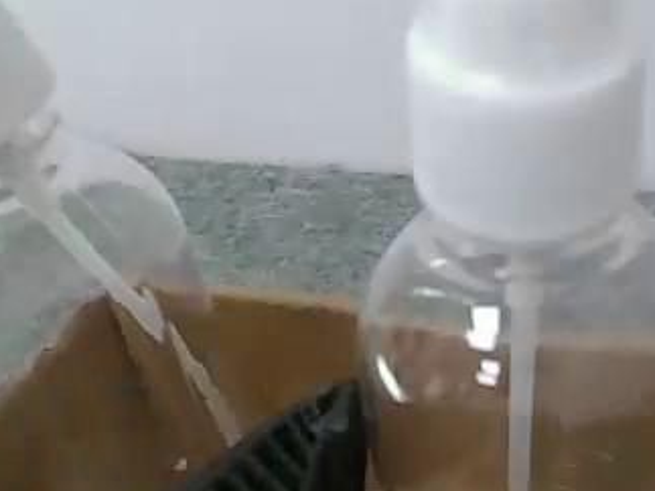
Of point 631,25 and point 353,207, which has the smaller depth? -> Point 631,25.
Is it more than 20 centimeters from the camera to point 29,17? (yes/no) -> Yes.
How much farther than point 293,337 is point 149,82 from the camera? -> Roughly 16.7 centimeters.
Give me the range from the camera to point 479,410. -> Roughly 10.6 centimeters.
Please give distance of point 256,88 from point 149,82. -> Roughly 4.4 centimeters.
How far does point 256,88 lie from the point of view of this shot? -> Roughly 32.7 centimeters.
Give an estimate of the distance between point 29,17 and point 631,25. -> Roughly 21.9 centimeters.
